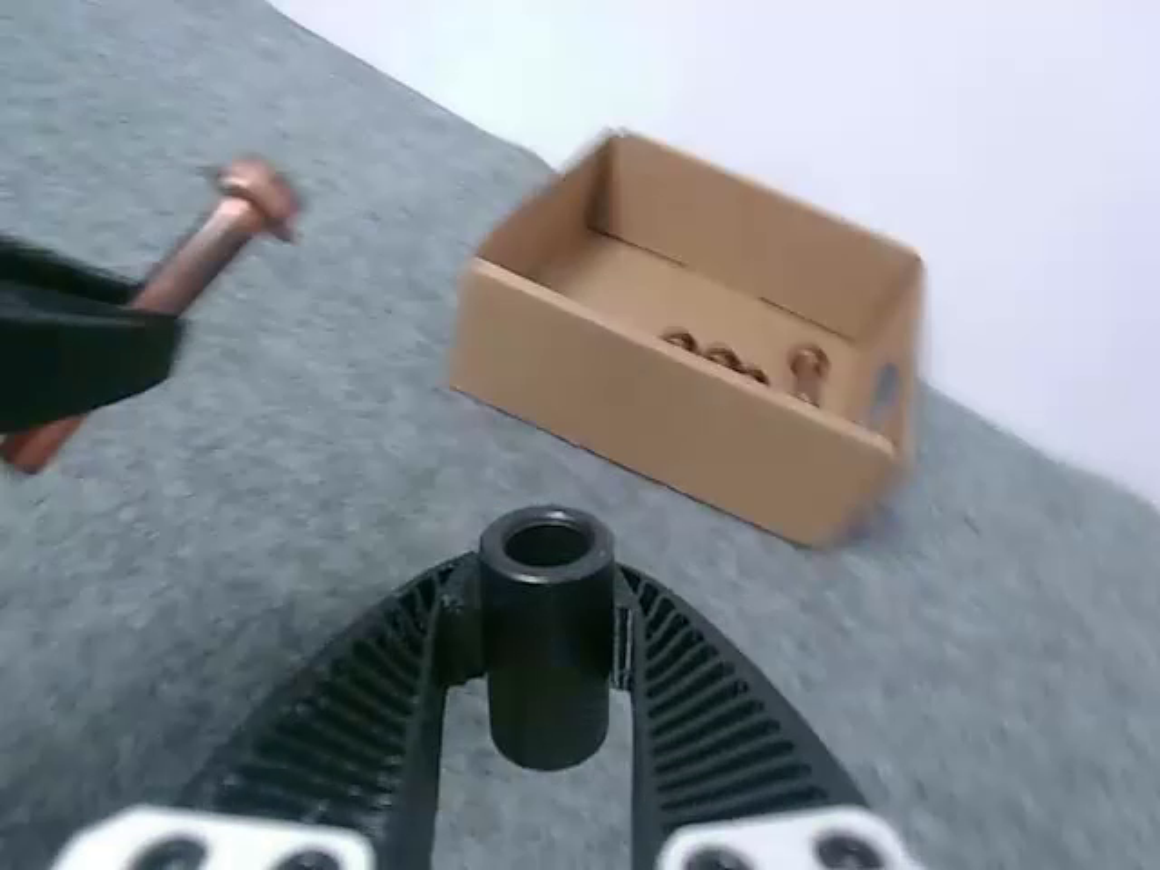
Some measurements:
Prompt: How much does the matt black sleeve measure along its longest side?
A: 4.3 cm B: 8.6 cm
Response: A

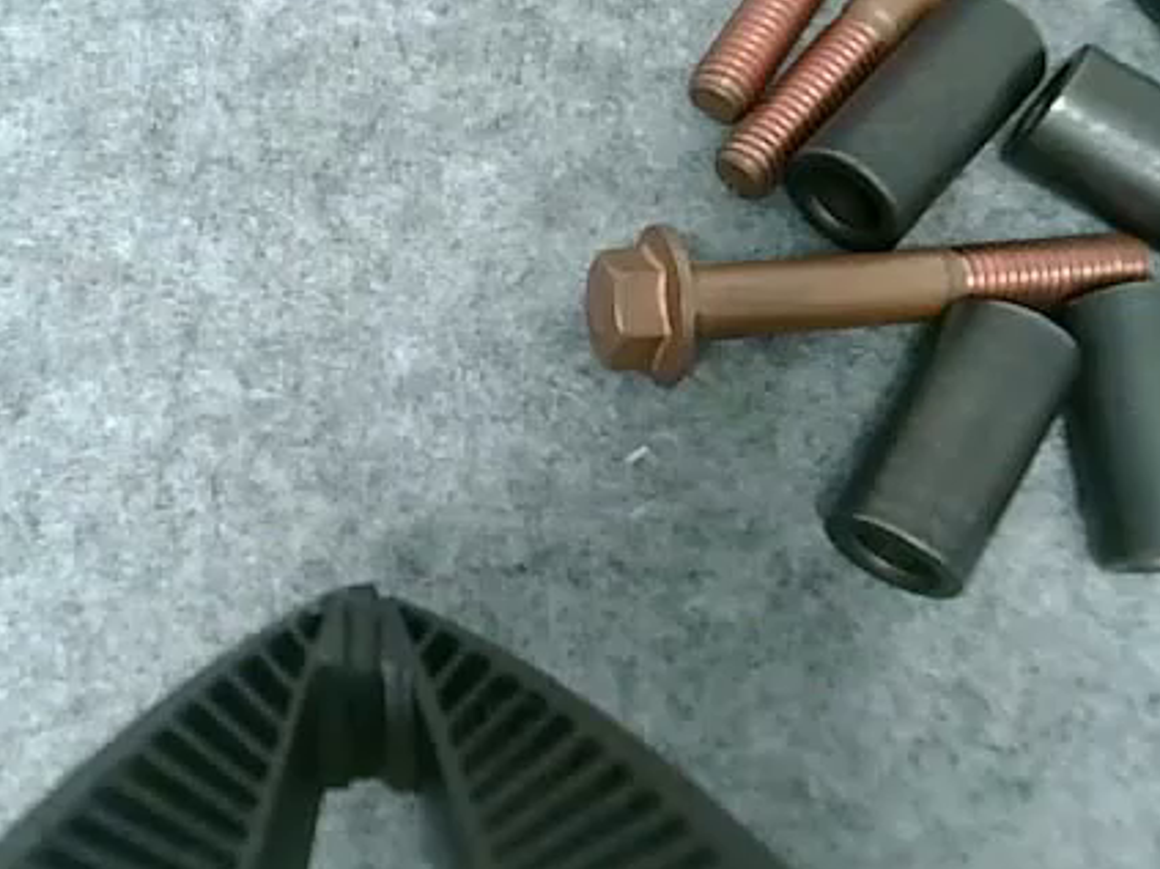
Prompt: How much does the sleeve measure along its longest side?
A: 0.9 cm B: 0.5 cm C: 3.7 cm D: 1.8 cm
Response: C

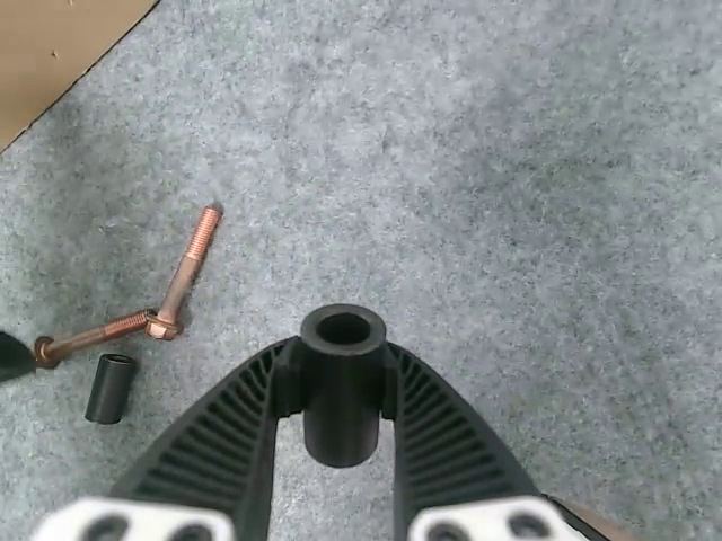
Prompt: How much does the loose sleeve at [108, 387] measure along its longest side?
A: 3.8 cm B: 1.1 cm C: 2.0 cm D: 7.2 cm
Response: A

